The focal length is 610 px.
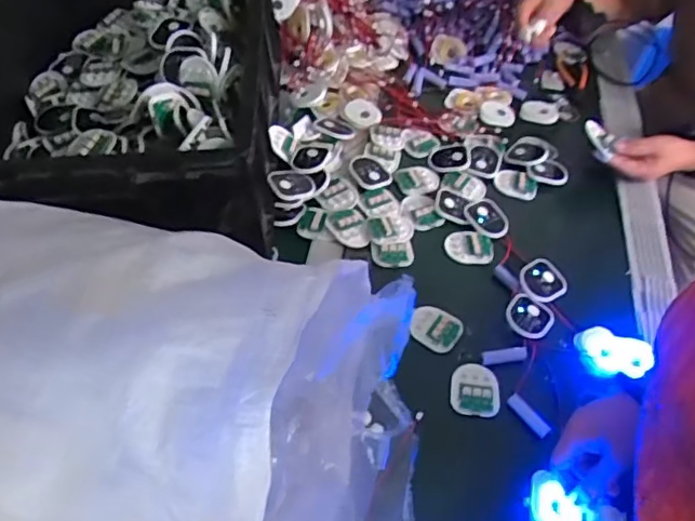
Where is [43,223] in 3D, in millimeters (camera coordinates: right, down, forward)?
(-249, -31, 518)

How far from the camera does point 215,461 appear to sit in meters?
0.376

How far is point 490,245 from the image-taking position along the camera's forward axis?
0.769 m

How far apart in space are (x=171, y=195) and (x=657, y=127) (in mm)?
764

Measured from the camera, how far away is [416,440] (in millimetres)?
575

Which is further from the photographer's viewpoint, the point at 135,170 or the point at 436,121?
the point at 436,121

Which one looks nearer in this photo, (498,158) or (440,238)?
(440,238)

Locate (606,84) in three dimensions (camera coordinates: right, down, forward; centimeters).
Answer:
(45.7, -31.0, 105.0)

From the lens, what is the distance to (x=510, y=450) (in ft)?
1.976

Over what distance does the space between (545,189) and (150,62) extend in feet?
1.817

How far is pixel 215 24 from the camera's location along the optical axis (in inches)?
30.82

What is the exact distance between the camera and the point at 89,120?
756 millimetres

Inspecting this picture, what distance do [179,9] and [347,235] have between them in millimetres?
421

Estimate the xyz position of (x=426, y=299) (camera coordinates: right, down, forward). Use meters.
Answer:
(0.092, 0.046, 0.703)

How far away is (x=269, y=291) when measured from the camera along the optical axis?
452 mm

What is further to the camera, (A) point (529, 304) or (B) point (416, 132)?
(B) point (416, 132)

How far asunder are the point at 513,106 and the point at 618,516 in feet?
2.113

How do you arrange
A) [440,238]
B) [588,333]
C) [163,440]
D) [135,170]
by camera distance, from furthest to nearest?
[440,238] > [588,333] > [135,170] > [163,440]

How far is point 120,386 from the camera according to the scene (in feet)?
1.295

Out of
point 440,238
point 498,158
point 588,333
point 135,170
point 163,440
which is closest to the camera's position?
point 163,440

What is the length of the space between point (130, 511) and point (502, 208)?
23.80 inches

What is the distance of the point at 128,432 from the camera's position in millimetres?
387

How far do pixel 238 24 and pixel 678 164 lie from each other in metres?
0.633
